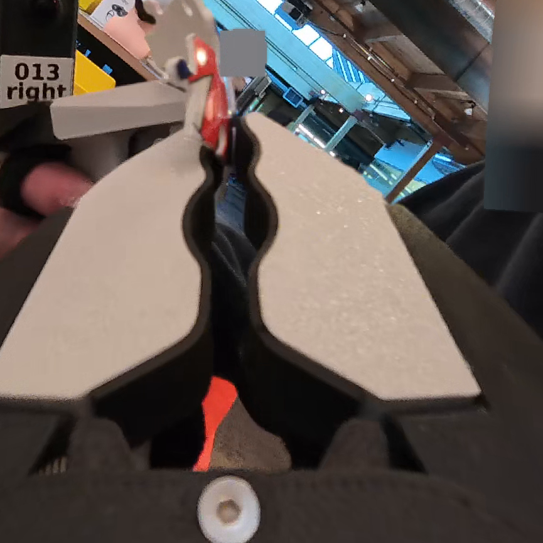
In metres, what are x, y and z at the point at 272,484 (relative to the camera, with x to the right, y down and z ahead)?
(0.000, 0.020, 0.057)

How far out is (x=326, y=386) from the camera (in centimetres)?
7.0

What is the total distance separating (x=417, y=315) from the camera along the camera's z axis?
78 mm

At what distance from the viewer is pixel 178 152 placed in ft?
0.345

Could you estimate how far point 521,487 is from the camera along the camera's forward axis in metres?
0.063

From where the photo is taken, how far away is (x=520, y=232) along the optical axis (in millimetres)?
314

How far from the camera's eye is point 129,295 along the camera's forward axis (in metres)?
0.077

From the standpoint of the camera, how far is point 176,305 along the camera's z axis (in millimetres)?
77

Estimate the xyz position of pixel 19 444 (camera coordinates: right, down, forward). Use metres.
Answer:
(-0.029, 0.019, 0.062)

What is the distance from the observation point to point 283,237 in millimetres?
88

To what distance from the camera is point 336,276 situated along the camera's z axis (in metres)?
0.082
